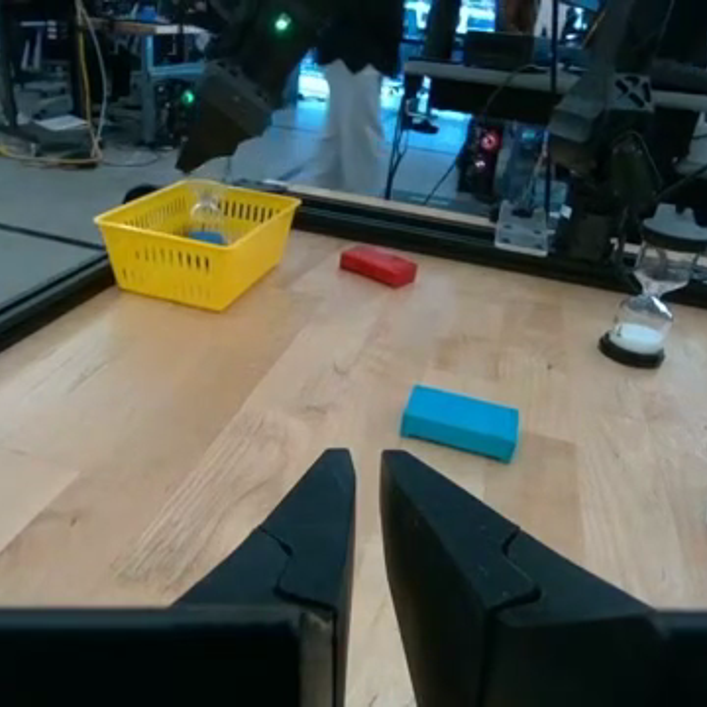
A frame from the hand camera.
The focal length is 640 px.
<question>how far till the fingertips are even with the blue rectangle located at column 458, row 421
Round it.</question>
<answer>0.22 meters.</answer>
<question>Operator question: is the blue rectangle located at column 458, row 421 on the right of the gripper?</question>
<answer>Yes.</answer>
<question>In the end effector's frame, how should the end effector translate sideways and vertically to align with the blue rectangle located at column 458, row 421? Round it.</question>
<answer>0.07 meters right, then 0.09 meters down.</answer>
